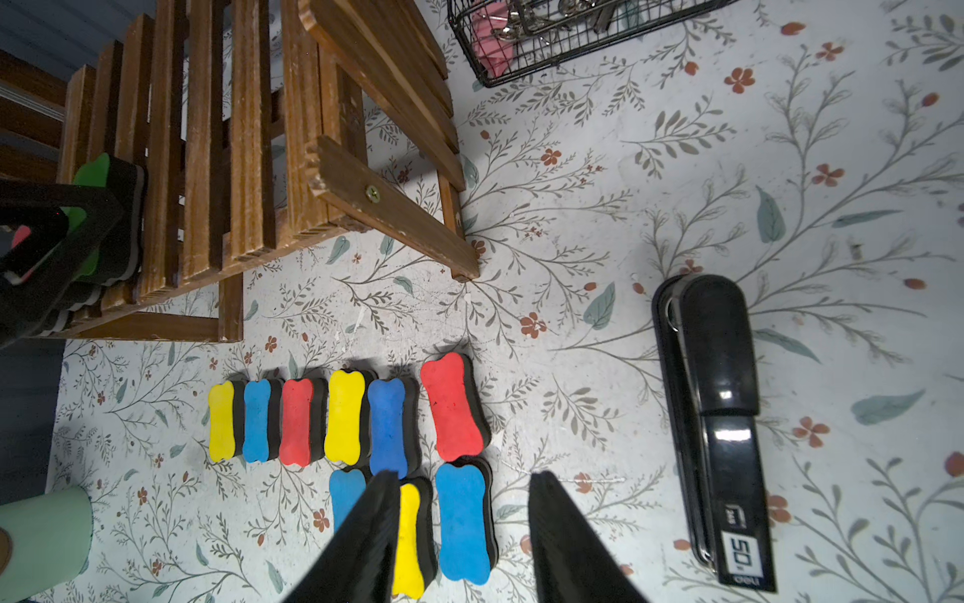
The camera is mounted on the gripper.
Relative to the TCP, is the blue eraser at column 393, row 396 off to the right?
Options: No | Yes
No

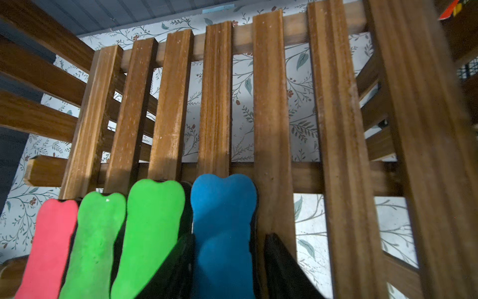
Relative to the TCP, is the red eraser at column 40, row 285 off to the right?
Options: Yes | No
No

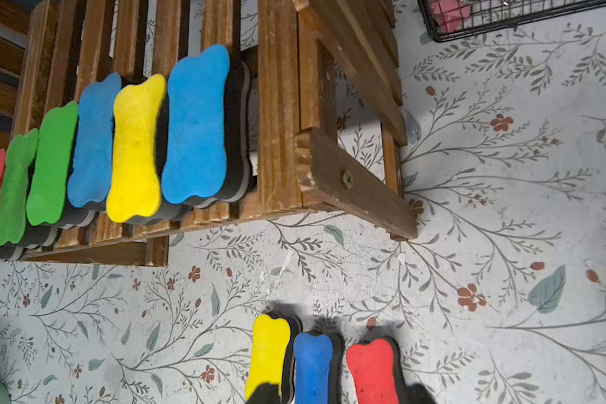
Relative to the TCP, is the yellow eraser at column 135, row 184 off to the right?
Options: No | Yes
No

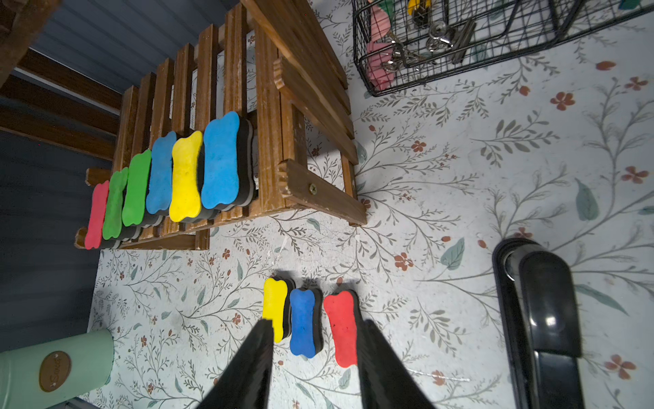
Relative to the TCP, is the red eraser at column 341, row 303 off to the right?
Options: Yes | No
Yes

